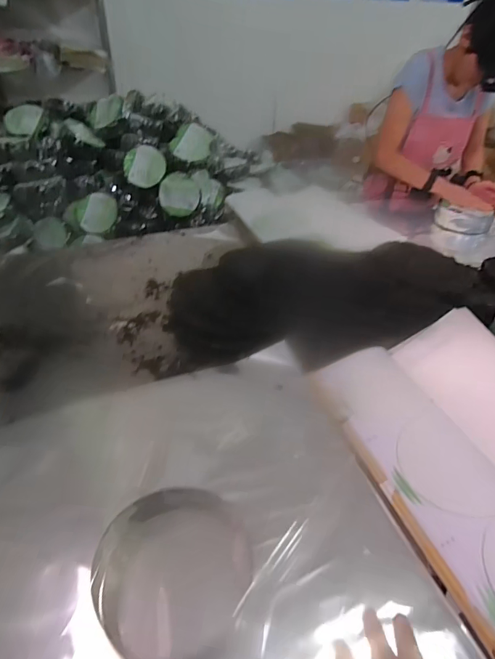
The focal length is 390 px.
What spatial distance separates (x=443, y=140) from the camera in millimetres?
1251

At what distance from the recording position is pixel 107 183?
151.6cm

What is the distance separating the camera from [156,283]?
96.8 centimetres

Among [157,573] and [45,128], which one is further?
[45,128]

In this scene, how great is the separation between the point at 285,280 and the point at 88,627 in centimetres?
60.6

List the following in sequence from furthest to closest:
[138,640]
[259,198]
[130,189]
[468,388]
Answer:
[130,189], [259,198], [468,388], [138,640]

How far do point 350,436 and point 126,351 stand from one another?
449 millimetres

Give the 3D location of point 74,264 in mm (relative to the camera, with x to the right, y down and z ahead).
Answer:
(-460, -174, 1039)

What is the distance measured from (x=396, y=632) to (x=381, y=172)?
1.288m

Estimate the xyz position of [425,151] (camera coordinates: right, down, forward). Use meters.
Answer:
(0.585, -0.586, 1.268)

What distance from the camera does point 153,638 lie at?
0.462m

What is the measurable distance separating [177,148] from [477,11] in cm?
102.0

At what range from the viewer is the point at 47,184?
1.349 m

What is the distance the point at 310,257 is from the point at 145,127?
117.0cm

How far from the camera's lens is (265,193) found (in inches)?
53.73

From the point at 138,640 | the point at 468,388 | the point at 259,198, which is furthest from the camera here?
the point at 259,198

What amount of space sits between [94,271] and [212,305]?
41.3cm

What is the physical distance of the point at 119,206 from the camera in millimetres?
1494

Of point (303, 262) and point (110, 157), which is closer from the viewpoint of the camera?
point (303, 262)

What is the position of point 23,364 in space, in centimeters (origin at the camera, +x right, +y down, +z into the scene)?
(-44.3, 6.9, 77.9)

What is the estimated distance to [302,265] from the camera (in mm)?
780

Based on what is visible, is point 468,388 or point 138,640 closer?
point 138,640

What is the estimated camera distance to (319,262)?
77.7 centimetres
